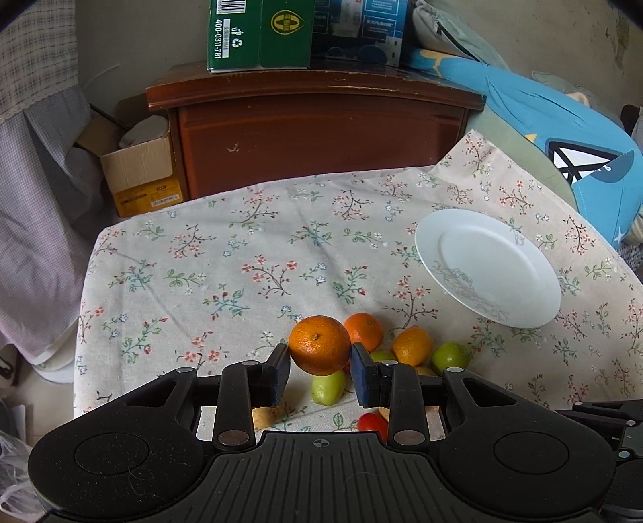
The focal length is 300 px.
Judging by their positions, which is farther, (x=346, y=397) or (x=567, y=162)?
(x=567, y=162)

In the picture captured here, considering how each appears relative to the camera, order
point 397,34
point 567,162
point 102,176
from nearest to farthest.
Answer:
point 567,162
point 102,176
point 397,34

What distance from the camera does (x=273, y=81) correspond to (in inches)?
10.93

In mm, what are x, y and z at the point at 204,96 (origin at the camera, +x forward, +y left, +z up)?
(263, 127, 196)

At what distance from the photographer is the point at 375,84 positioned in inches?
12.55

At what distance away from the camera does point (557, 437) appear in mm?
48

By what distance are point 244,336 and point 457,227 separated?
0.30 meters

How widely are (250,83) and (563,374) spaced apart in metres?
0.45

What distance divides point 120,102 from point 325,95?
0.55 metres

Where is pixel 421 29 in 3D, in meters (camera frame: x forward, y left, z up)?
(0.416, -0.194, 0.491)

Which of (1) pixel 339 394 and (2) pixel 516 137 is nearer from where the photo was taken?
(1) pixel 339 394

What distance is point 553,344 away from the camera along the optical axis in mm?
252

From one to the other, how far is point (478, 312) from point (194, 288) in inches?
10.75

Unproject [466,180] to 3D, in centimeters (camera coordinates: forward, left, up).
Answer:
(45.0, -24.4, 16.5)

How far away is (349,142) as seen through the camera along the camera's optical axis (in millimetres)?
390

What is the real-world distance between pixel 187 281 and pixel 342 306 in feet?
0.51

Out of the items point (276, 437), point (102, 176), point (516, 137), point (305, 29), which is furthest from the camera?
point (102, 176)

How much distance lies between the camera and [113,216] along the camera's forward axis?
451 millimetres

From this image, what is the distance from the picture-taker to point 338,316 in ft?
0.86

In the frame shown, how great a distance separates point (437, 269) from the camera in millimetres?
298

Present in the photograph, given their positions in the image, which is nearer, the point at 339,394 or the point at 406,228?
the point at 339,394

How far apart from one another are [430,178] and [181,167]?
1.209 ft

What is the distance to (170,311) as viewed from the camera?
0.822 ft
